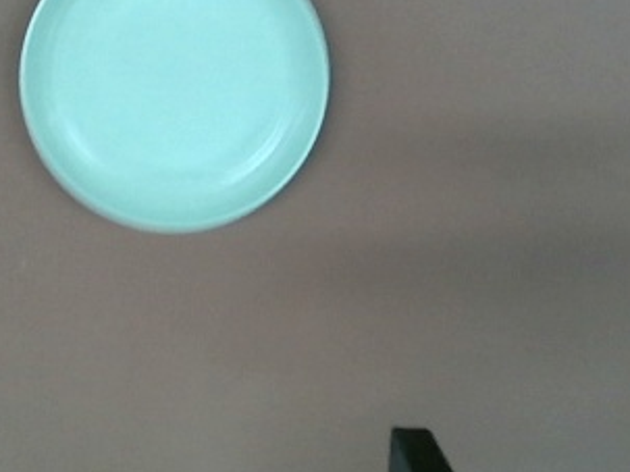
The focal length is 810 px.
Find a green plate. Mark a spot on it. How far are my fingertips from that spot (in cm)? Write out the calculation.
Where the fingertips would meet: at (160, 445), depth ≈ 16.4 cm
Green plate: at (177, 75), depth ≈ 53.9 cm
Ahead = object depth - fingertip depth = 53.9 - 16.4 = 37.5 cm
Right of the fingertips ≈ -1.3 cm
Down from the fingertips ≈ -11.1 cm
Total distance = sqrt(ahead^2 + right^2 + down^2) = sqrt(37.5^2 + (-1.3)^2 + (-11.1)^2) = 39.1 cm
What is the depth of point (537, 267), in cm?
58.5
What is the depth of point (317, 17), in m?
0.511
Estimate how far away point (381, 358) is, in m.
0.603
